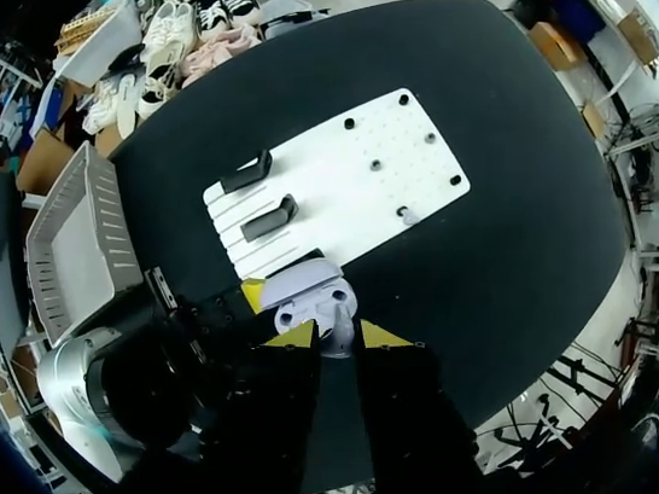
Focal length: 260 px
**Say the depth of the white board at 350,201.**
28.5 centimeters

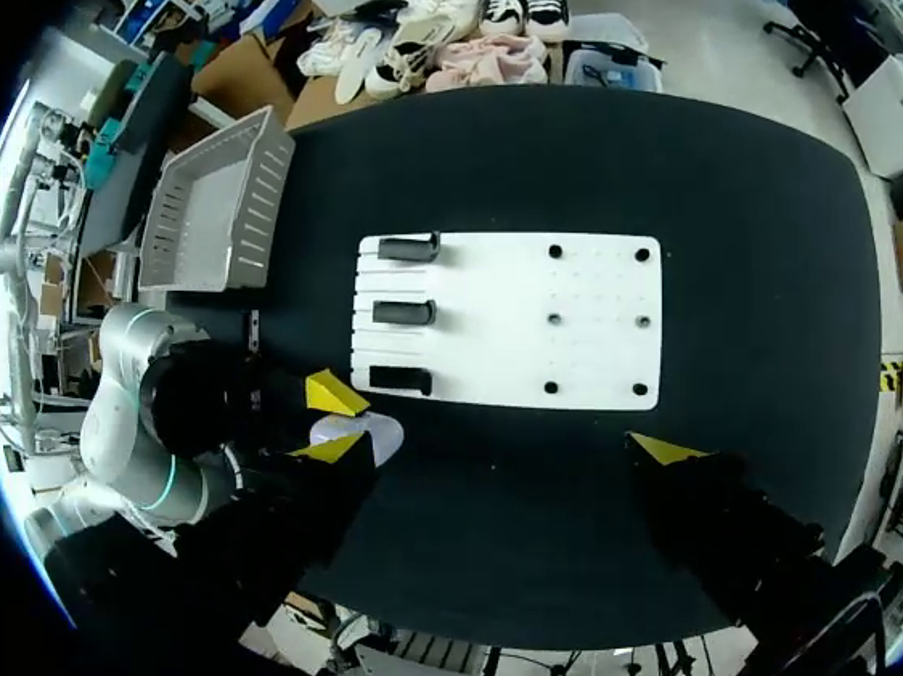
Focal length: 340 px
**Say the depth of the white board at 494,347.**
30.4 centimeters

